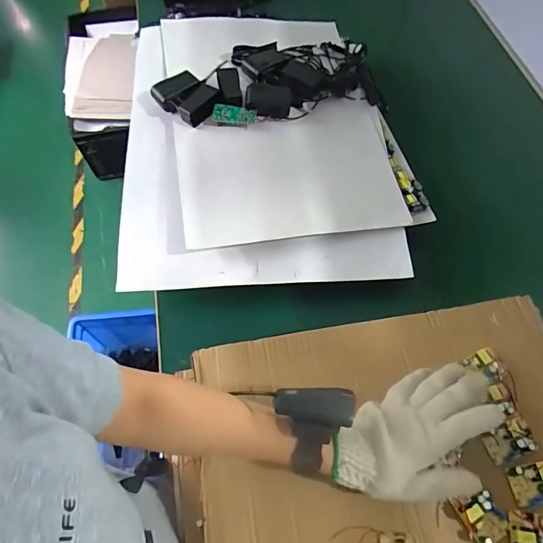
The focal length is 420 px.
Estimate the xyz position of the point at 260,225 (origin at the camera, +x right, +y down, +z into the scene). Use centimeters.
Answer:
(-1.3, -6.6, 60.0)

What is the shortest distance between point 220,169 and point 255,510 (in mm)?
454

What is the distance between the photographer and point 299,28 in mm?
799

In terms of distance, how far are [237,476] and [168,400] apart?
0.128 meters

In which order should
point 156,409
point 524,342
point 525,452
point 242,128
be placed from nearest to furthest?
point 156,409
point 525,452
point 524,342
point 242,128

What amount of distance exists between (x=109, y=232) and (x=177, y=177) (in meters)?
0.983

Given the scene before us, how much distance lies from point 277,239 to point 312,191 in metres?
0.092

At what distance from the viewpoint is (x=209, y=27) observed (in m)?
0.786

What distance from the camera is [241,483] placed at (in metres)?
0.422

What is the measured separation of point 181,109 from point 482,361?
0.552 meters

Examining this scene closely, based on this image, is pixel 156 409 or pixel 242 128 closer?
pixel 156 409

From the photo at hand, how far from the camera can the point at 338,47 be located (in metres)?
0.799

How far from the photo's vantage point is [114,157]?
1557 millimetres

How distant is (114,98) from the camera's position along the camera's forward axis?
1.544 meters

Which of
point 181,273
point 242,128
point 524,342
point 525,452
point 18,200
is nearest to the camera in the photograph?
point 525,452

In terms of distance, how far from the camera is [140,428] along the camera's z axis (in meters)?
0.353

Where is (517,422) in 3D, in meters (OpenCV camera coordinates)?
(0.252, 0.153, 0.413)

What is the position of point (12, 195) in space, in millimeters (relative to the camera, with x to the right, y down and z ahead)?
(-1080, -320, 1813)

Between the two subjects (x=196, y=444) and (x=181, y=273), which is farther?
(x=181, y=273)

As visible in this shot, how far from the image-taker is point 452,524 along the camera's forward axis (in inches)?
15.22

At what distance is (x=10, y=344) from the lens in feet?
0.838

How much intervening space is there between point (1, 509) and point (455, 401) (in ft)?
1.174

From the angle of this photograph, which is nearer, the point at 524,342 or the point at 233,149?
the point at 524,342
